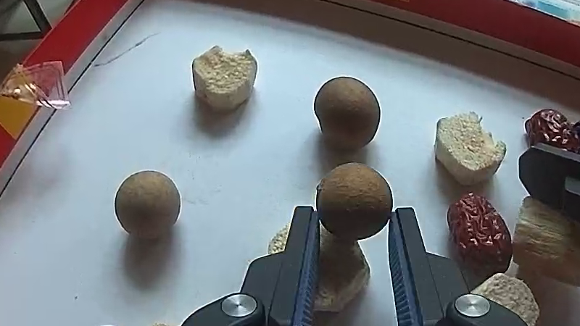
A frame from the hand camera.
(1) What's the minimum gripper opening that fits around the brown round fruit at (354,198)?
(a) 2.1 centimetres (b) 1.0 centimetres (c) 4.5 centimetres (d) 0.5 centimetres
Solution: a
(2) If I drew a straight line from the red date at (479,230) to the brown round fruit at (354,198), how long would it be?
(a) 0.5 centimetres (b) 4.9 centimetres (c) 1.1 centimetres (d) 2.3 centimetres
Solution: b
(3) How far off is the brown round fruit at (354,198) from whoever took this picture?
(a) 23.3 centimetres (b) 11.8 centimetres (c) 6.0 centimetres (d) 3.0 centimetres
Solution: b
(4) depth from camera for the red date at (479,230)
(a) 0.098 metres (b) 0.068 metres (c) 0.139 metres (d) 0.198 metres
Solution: c
